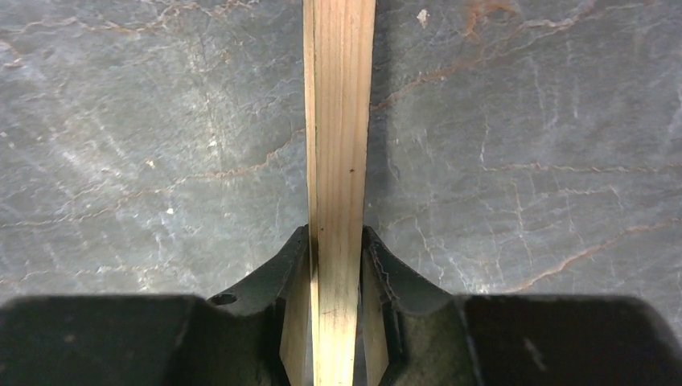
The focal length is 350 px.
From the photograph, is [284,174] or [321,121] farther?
[284,174]

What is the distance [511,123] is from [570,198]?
2.01 inches

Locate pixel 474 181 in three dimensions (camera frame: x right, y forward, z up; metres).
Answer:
(0.060, 0.155, 0.006)

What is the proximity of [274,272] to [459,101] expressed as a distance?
97mm

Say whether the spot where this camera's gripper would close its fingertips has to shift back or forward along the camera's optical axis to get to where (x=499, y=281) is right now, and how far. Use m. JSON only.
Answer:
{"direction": "forward", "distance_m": 0.035}

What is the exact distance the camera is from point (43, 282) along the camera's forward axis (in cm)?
18.0

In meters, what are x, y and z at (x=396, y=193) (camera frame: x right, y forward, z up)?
(0.026, 0.157, 0.000)

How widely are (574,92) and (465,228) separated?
2.85 inches

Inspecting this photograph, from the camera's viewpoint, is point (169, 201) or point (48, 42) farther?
point (169, 201)

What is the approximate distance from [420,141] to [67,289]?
0.641 ft

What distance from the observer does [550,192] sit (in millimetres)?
158

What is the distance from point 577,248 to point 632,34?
9.9 centimetres

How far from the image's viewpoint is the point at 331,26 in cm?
10.1

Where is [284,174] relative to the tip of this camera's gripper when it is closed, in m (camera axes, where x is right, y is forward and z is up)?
(-0.022, 0.002, 0.025)

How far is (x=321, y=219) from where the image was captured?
0.385 feet

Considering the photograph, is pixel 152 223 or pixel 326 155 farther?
pixel 152 223

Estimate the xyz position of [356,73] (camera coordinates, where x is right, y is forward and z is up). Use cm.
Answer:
(0.5, 10.3, 3.6)

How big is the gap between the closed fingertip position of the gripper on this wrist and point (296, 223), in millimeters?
24

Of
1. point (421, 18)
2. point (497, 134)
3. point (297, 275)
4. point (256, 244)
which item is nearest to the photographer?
point (297, 275)

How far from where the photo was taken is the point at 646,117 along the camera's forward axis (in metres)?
0.14

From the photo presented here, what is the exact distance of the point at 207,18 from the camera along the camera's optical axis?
0.397 ft

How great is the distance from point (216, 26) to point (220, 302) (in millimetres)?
99

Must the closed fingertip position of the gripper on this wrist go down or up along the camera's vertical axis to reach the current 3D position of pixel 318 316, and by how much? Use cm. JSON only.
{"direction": "down", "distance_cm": 3.1}

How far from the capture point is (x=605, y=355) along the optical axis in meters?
0.03

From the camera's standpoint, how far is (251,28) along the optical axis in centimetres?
12.3

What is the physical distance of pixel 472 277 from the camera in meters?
0.18

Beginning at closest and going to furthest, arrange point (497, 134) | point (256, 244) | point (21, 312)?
point (21, 312), point (497, 134), point (256, 244)
